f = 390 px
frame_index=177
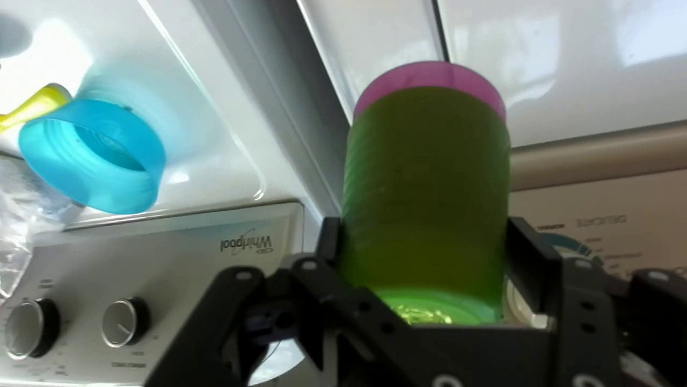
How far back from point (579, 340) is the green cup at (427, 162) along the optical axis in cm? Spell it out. seven centimetres
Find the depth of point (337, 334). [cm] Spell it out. ten centimetres
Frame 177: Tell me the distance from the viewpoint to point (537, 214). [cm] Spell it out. thirty-three centimetres
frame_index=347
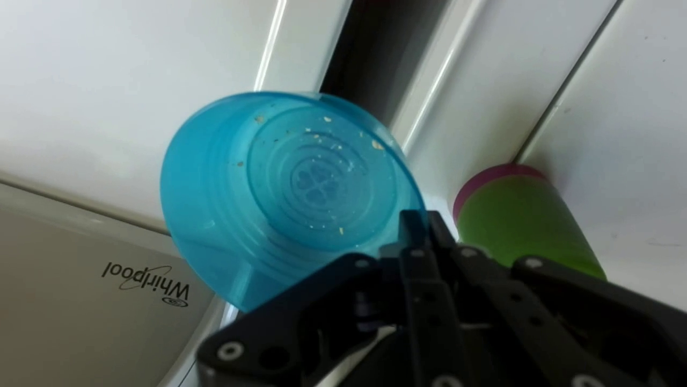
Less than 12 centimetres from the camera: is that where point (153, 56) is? no
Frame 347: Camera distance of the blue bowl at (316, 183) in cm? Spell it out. twenty centimetres
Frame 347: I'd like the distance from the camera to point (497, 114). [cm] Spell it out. twenty-seven centimetres
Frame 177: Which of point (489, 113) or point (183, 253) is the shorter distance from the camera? point (489, 113)
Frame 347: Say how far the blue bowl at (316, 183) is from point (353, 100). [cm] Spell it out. ten centimetres
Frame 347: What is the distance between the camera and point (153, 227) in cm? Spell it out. thirty-two centimetres
